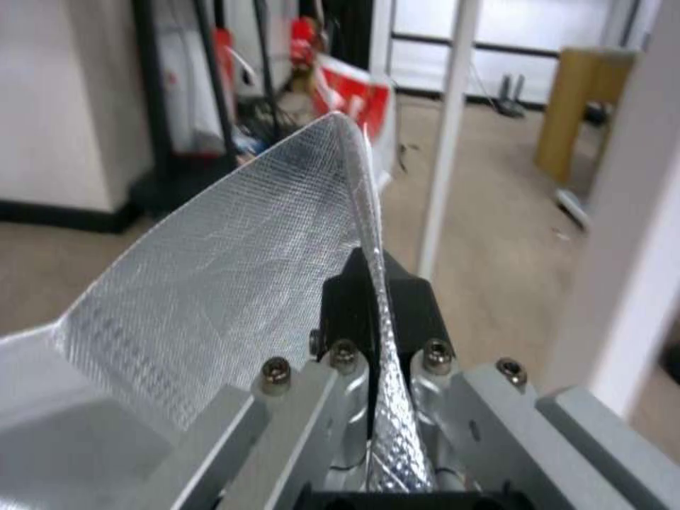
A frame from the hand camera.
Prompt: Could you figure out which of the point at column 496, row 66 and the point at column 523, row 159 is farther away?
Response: That would be the point at column 496, row 66.

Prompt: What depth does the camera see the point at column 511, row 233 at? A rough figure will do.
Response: The point at column 511, row 233 sits about 1.1 m away.

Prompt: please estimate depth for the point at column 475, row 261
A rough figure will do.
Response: I'd estimate 1.0 m.

